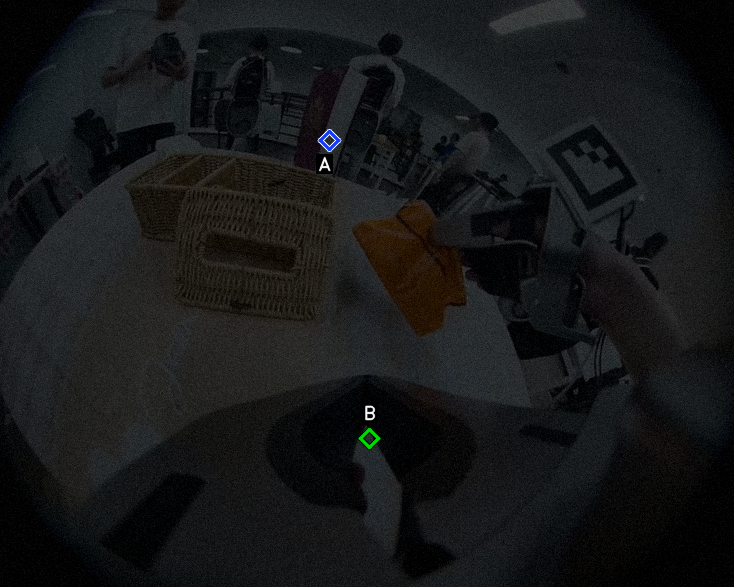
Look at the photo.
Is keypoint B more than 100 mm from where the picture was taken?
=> yes
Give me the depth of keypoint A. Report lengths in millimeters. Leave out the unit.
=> 260
